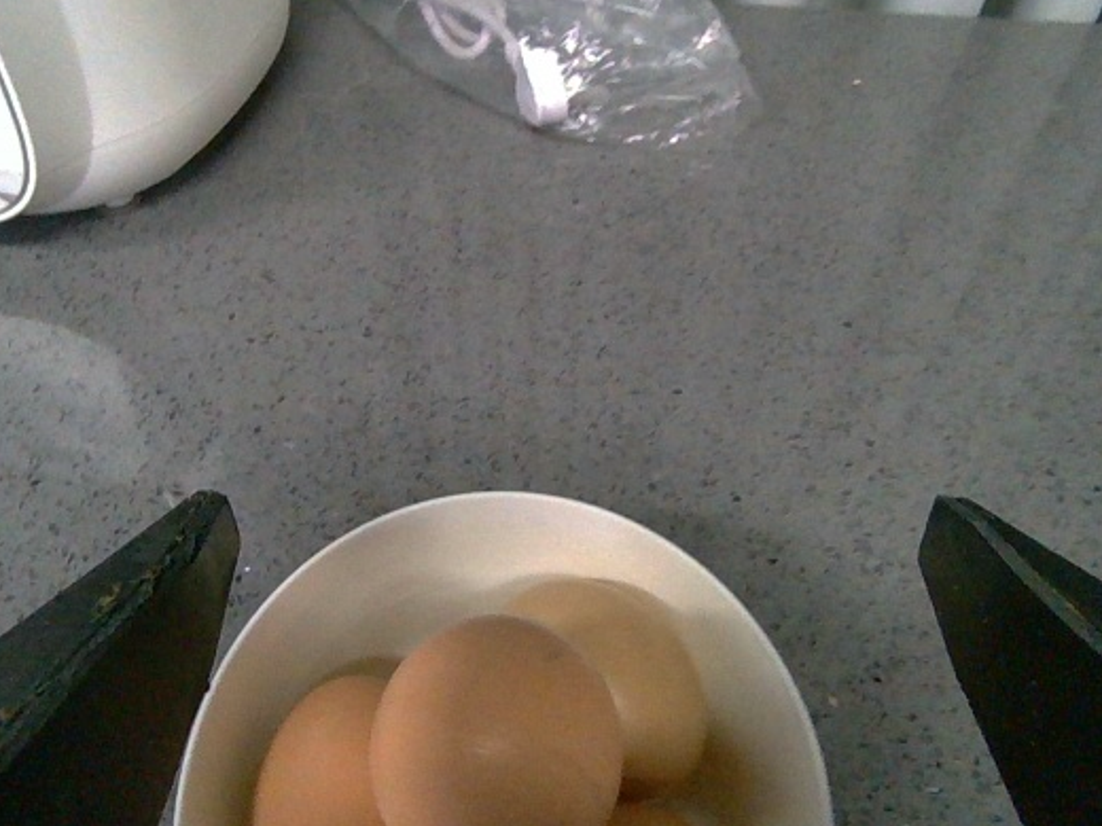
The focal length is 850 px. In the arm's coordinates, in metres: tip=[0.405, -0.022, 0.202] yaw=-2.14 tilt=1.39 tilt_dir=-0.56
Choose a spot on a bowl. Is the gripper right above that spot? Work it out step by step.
Bowl: at (427, 564)
Going straight down, the gripper lands at: (558, 701)
Offset right in the picture ≈ -0.028 m
Offset up in the picture ≈ 0.052 m
Picture right, in the arm's axes = (cos(yaw), sin(yaw)) = (cos(-2.14), sin(-2.14)) = (-0.539, -0.842)
Picture up, in the arm's axes = (-sin(yaw), cos(yaw)) = (0.842, -0.539)
Move = offset right × picture right + offset up × picture up = -0.028 × (-0.539, -0.842) + 0.052 × (0.842, -0.539) = (0.059, -0.004) m
Goal = tip + move = (0.405, -0.022) + (0.059, -0.004) = (0.464, -0.026) m
Distance to move = √(0.059² + (-0.004)²) = 0.059 m
Lined up (within 0.02 m)? 0.059 ≥ 0.02, so no
